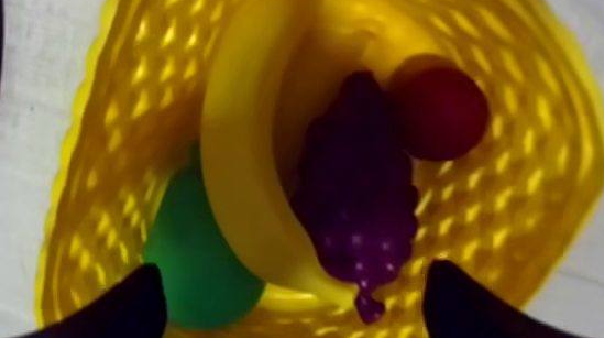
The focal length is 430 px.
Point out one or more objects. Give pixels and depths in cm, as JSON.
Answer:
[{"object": "yellow basket", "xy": [529, 211], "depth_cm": 16.8}, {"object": "small red fruit", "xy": [438, 108], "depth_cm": 18.2}, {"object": "green pear", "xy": [195, 255], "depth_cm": 18.9}, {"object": "yellow banana", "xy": [242, 173], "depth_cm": 16.7}]

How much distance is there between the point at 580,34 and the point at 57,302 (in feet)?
0.968

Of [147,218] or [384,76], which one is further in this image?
[384,76]

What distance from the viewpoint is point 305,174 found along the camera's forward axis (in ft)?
0.652

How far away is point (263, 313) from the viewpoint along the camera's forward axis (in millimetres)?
235

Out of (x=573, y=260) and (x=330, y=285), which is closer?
(x=330, y=285)

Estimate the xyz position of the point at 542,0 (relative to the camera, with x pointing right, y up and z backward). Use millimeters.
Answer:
(72, 52, -107)

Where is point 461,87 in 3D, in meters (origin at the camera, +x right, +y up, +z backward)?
(0.071, 0.037, -0.180)

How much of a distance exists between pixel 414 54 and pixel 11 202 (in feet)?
0.823

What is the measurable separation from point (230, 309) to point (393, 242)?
8.6cm

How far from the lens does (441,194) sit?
218mm

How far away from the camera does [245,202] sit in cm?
16.9

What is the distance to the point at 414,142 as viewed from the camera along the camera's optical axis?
0.633ft

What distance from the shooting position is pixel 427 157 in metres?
0.197

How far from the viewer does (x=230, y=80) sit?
0.161 metres

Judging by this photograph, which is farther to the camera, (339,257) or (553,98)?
(339,257)

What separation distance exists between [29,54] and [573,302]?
41.6 cm

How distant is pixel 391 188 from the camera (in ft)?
0.626
